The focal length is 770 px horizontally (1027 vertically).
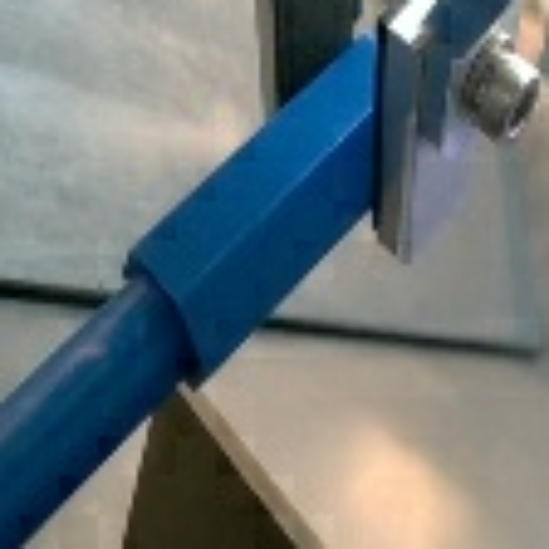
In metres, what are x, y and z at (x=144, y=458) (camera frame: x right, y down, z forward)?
(-0.033, 0.035, 0.195)

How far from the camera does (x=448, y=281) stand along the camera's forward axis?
1.696ft

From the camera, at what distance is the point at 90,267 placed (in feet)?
1.137

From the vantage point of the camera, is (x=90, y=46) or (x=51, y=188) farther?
(x=90, y=46)

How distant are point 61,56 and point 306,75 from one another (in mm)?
253

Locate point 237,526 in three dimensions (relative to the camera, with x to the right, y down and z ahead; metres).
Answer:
(-0.008, 0.041, 0.163)

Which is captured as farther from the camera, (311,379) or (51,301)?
(311,379)

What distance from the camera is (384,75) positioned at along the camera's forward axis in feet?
0.404

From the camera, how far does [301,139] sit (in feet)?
0.440

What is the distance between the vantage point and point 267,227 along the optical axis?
12.8 cm

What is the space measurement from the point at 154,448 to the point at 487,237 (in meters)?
0.425

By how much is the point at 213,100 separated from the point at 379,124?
306 millimetres

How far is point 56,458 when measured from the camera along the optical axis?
0.384 ft

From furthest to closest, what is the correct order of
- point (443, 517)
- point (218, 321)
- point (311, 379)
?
point (311, 379) > point (443, 517) > point (218, 321)

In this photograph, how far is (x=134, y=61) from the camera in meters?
0.401

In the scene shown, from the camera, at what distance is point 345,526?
27.1 cm

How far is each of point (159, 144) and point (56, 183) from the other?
0.062m

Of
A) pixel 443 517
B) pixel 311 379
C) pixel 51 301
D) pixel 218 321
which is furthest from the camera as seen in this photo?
pixel 311 379

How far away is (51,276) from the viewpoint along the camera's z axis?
13.12 inches

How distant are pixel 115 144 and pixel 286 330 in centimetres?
11.6

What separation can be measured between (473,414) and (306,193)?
0.311m

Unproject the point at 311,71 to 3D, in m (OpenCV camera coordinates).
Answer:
(0.007, -0.030, 0.150)
